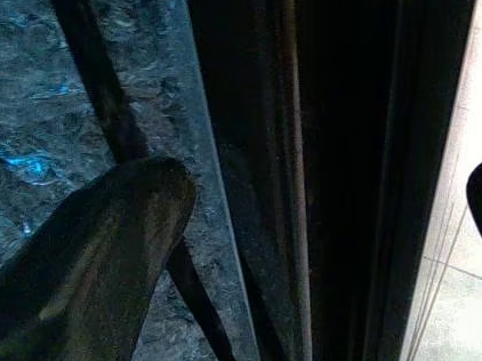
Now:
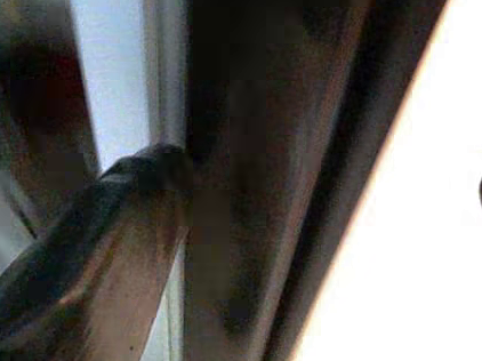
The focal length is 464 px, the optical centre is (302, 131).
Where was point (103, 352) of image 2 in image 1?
on the gripper
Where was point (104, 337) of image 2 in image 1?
on the gripper
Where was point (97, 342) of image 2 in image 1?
on the gripper
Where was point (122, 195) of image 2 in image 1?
on the gripper
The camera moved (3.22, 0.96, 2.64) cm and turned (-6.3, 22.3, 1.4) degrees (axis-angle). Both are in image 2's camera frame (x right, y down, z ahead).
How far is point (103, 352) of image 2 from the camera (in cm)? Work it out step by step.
In image 1: it moves with the camera, so can't triangulate
Depth by eye ≈ 6.2 cm
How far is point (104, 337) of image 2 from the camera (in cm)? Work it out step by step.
In image 1: it moves with the camera, so can't triangulate
Depth by eye ≈ 6.2 cm
